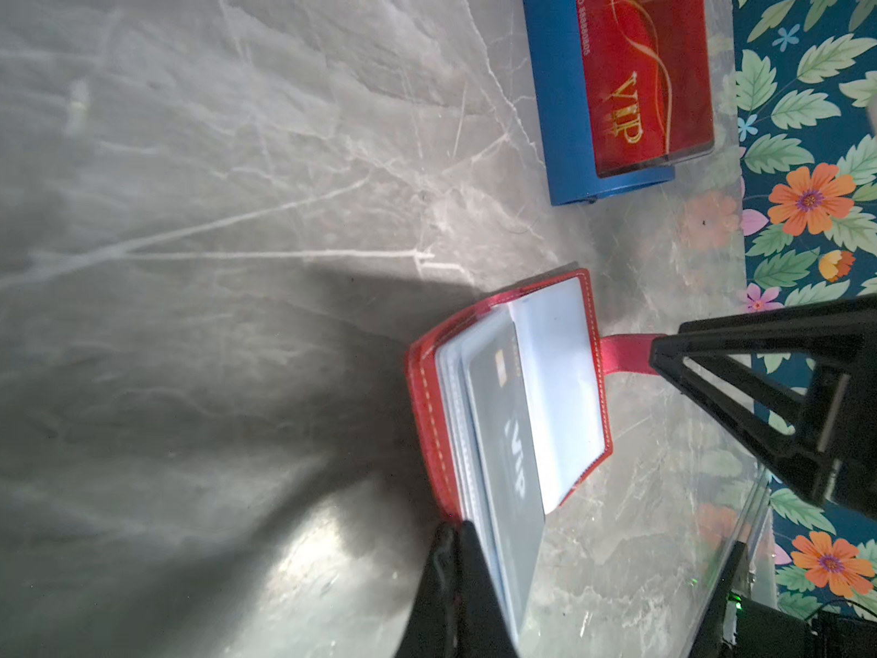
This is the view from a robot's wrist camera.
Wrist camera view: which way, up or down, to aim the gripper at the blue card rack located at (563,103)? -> Go up.
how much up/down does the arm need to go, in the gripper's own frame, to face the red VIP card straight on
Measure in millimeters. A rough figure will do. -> Just 106mm up.
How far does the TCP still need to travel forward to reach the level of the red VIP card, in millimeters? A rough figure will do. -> Close to 137mm.
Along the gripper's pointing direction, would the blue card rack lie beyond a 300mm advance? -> no
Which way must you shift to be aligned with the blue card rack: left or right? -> For the blue card rack, it's right.
